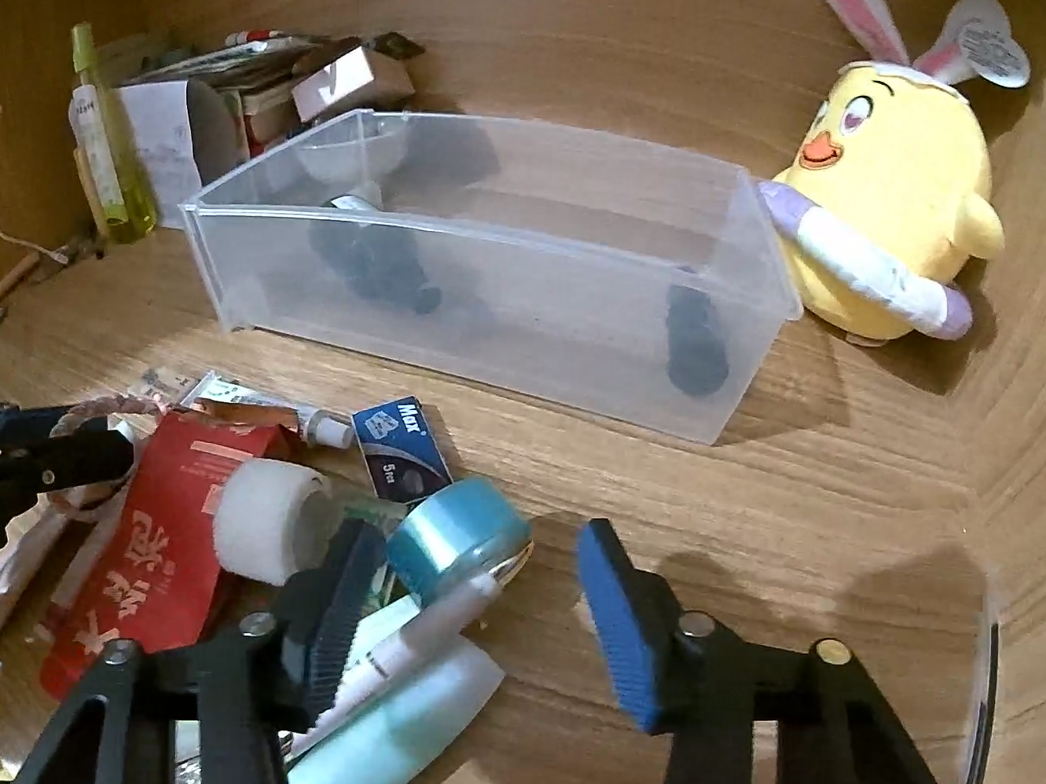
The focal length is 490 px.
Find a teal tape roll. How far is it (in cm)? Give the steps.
Pixel: (466, 529)
Endpoints: (393, 568), (512, 506)
Span in pixels = sqrt((512 - 393)^2 + (568 - 506)^2) = 134 px
True span: about 3.7 cm
Distance = focal length * true span / span in pixels = 490 * 3.7 / 134 = 13.5 cm
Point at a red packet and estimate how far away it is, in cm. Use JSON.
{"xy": [148, 590], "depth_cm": 12.5}
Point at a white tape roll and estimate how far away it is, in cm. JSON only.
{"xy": [274, 529], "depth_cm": 12.3}
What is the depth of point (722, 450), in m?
0.183
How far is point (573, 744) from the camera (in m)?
0.112
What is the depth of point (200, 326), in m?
0.247
